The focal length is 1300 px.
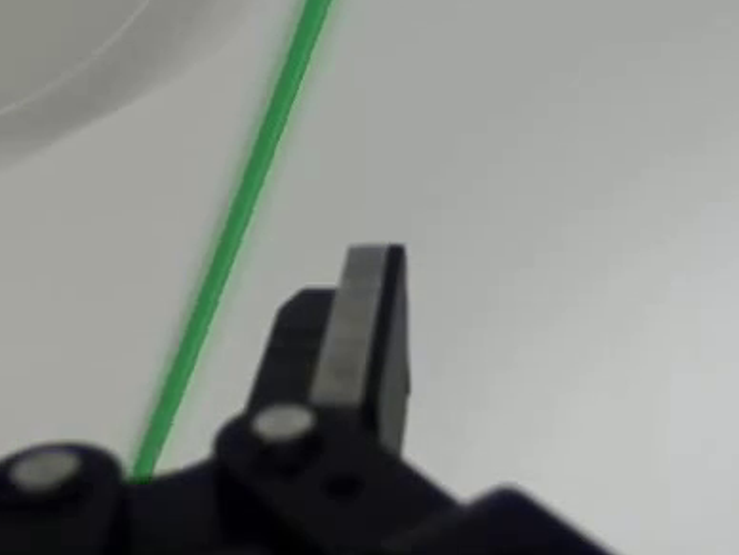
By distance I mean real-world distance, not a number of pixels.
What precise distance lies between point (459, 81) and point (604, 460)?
19.2 cm

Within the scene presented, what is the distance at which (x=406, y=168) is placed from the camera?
1.651 ft

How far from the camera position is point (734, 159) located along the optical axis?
0.51 metres

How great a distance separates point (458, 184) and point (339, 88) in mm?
61

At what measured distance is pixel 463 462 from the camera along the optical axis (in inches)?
22.50

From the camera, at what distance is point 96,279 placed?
51.7 cm

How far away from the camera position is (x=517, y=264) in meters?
0.53

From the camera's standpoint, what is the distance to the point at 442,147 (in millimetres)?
500

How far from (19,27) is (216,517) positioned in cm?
36.6

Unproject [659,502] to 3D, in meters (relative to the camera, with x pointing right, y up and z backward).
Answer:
(0.132, -0.100, -0.591)

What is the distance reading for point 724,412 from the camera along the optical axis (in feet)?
1.87

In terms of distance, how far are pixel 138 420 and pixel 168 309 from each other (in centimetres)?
5.2

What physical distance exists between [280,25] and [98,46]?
65 mm

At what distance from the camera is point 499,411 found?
56.1cm

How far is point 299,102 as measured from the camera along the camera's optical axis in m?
0.49

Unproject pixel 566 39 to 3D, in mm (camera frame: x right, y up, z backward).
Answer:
(75, 90, -482)

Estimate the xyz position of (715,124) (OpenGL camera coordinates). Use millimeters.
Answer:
(137, 60, -503)

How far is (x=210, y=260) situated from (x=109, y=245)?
3.8 centimetres
